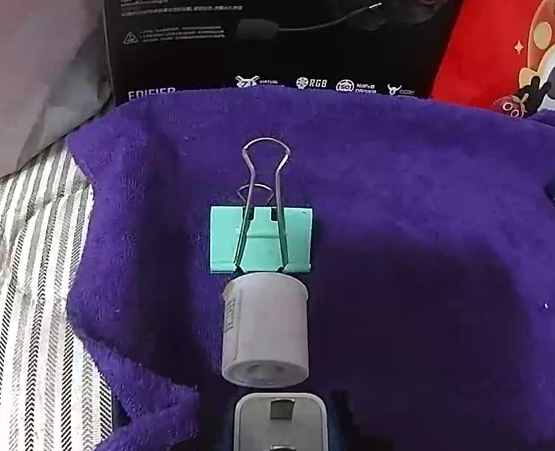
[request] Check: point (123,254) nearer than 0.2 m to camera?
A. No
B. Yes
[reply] B
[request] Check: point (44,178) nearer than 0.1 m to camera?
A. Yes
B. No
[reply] B
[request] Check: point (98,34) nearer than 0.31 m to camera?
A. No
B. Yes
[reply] B
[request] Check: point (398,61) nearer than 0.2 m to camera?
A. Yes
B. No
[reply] B
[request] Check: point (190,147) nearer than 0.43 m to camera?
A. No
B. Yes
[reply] B
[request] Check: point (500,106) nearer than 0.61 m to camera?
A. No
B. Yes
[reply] B
